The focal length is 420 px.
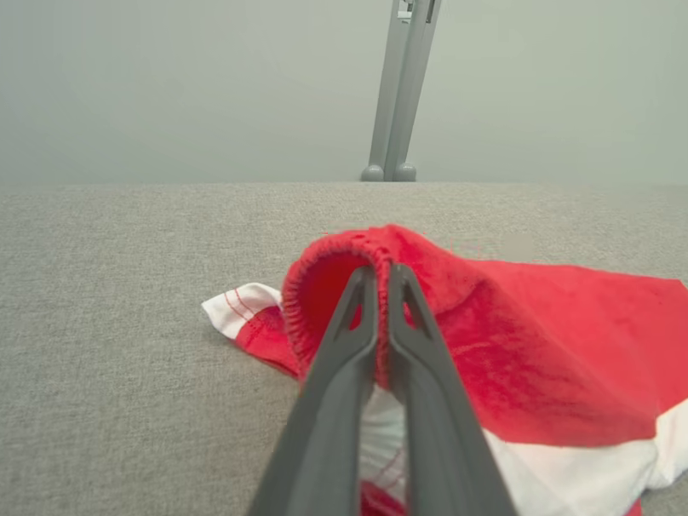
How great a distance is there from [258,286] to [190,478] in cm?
8.7

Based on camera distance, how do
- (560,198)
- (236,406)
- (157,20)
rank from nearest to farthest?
(236,406) < (560,198) < (157,20)

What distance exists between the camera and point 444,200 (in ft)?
1.259

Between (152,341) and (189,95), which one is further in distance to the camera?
(189,95)

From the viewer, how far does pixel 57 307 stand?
228 mm

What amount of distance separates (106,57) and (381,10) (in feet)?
1.206

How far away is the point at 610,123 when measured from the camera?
2.624 ft

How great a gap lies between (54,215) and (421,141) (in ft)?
1.867

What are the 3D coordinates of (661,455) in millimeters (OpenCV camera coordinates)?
(144, 90, 176)

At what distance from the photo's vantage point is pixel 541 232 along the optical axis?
340mm

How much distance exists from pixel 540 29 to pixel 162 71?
1.905 feet

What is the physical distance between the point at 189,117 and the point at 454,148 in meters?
0.445

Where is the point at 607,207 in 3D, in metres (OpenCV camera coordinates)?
(0.270, -0.052, 0.406)

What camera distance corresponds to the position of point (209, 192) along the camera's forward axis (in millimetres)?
364

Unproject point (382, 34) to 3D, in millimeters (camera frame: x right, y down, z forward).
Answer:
(58, -326, 596)

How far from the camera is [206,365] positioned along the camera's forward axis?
0.208 meters

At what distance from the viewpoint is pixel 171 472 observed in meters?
0.168

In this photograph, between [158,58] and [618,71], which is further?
[618,71]

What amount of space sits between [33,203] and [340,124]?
44.7 cm

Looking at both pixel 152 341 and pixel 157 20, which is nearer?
pixel 152 341

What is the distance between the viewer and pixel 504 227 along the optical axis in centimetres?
34.1

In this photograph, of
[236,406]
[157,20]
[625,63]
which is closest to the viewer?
[236,406]

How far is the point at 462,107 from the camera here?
700 millimetres
